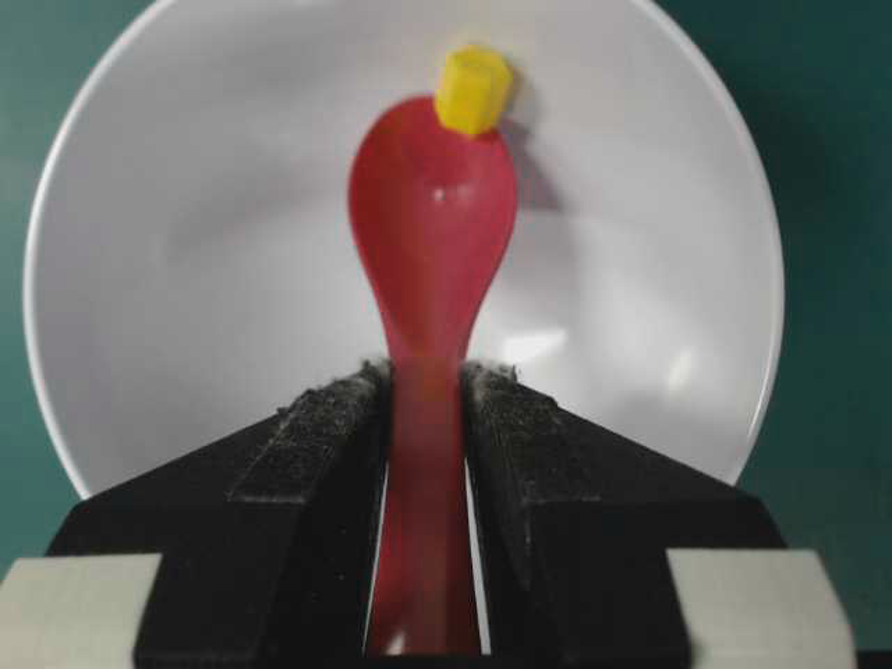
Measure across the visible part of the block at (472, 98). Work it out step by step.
Physical size ≈ 2.0 cm
Edge pixels: (463, 132), (487, 48)
Size in the image = sqrt((487 - 463)^2 + (132 - 48)^2) = 87 px
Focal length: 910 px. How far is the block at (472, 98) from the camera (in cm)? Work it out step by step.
Depth = focal length * physical size / size in the image = 910 * 2.0 / 87 = 20.9 cm
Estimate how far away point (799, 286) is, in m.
0.240
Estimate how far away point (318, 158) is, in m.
0.231
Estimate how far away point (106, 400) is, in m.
0.202
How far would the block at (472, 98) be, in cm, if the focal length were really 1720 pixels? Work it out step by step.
Depth = focal length * physical size / size in the image = 1720 * 2.0 / 87 = 39.5 cm
